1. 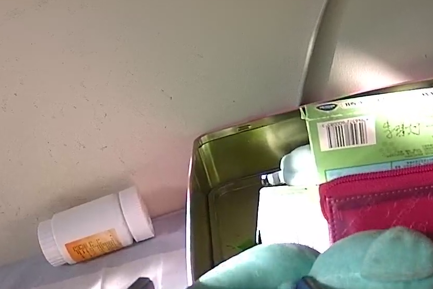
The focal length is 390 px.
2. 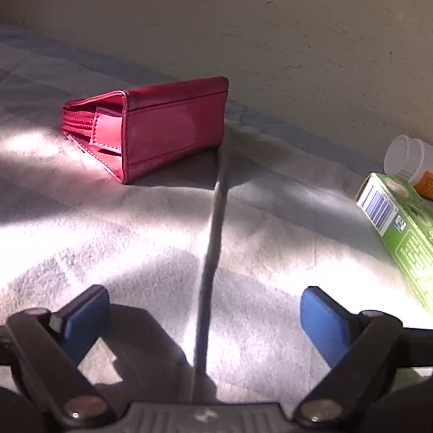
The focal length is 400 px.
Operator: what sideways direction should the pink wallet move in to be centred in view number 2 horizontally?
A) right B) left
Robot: A
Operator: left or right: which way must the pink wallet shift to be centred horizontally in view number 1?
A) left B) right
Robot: A
